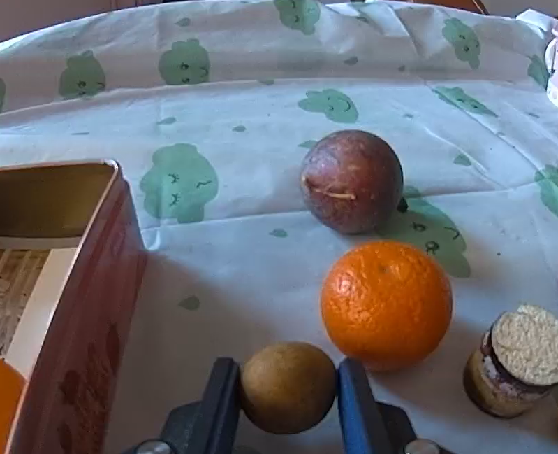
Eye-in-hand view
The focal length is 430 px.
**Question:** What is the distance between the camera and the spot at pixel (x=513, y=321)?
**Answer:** About 4.9 inches

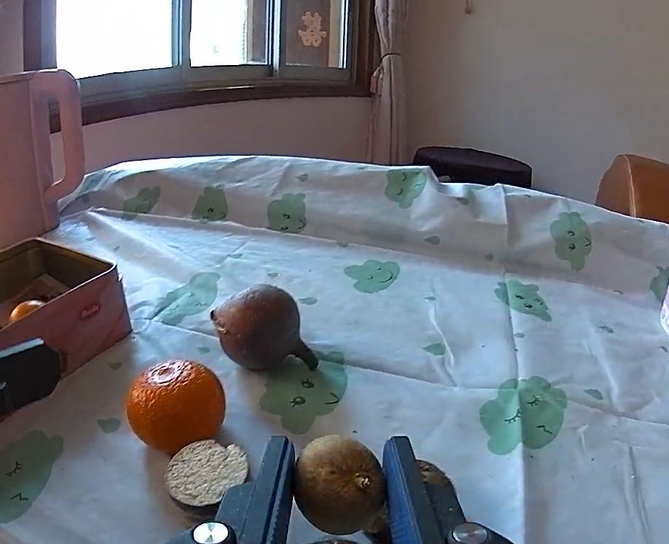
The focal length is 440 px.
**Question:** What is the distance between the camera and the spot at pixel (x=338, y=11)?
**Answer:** About 82.8 inches

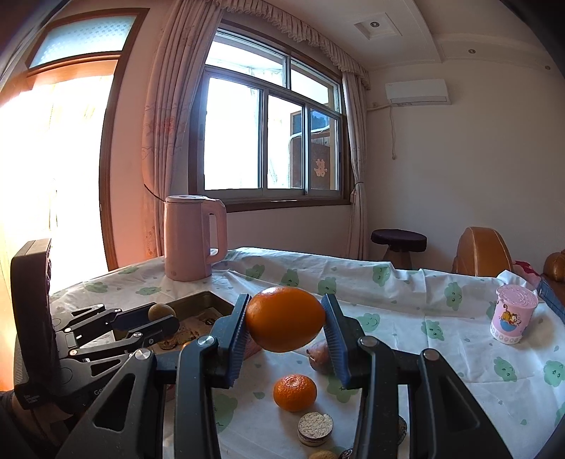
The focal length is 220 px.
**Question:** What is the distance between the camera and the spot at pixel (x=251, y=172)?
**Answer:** About 62.3 inches

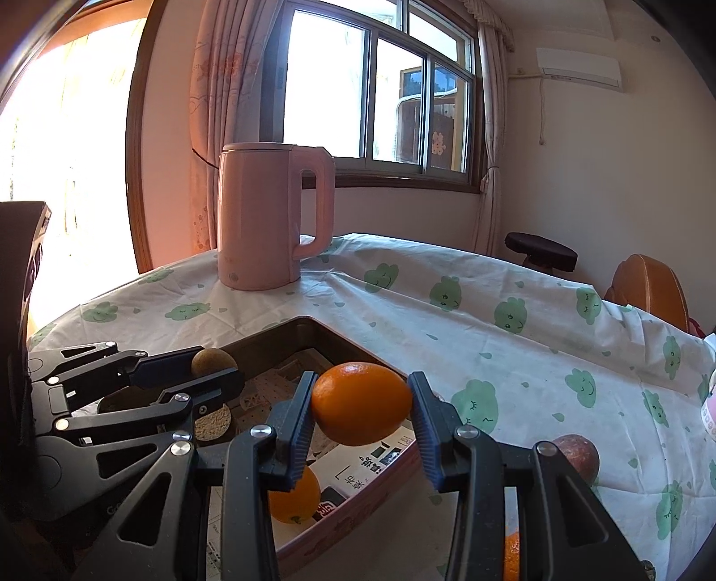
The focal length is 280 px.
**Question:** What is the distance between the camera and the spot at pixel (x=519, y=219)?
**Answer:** About 80.9 inches

